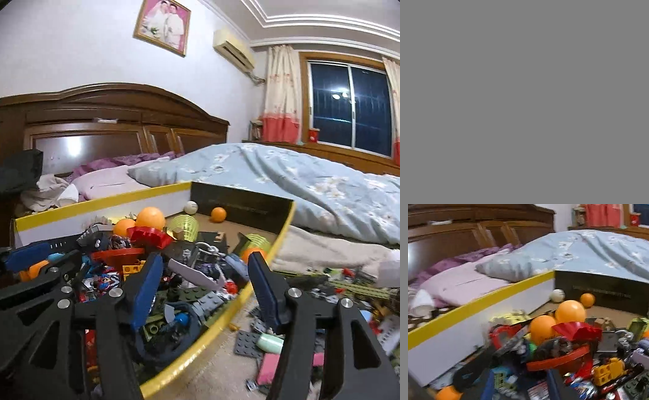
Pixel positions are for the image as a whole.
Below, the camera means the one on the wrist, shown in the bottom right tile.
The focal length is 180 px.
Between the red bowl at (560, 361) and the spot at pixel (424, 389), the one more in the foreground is the spot at pixel (424, 389).
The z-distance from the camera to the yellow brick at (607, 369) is 14 cm.
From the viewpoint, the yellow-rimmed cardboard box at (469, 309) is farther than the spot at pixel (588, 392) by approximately 17 cm.
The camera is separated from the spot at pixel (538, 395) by 15 cm.
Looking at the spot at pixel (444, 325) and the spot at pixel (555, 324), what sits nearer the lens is the spot at pixel (555, 324).
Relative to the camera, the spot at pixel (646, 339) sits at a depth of 20 cm.
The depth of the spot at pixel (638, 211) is 213 cm.
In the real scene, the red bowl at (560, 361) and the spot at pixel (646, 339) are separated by 14 cm, point to point.
